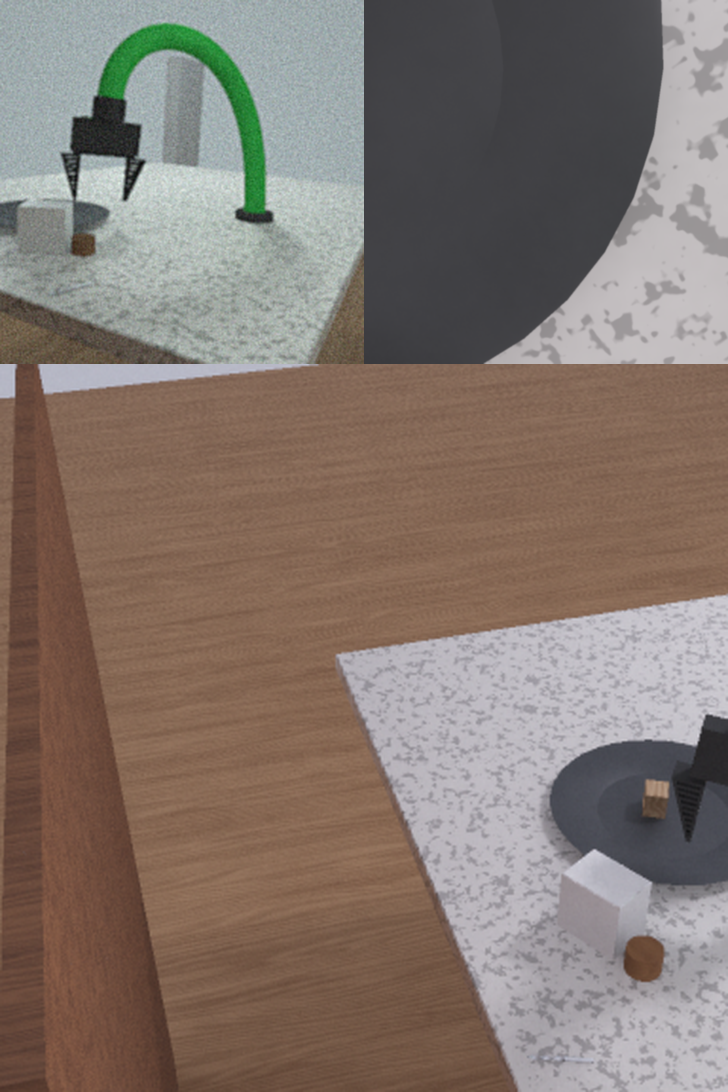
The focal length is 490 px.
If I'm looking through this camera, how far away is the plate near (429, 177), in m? 0.191
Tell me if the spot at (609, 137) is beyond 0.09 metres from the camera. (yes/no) yes
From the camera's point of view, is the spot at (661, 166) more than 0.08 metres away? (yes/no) yes
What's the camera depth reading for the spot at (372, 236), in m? 0.196
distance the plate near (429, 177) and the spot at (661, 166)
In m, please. 0.090
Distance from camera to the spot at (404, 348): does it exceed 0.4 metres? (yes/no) no
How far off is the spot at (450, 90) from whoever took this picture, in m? 0.184
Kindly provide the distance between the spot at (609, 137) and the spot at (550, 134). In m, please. 0.021
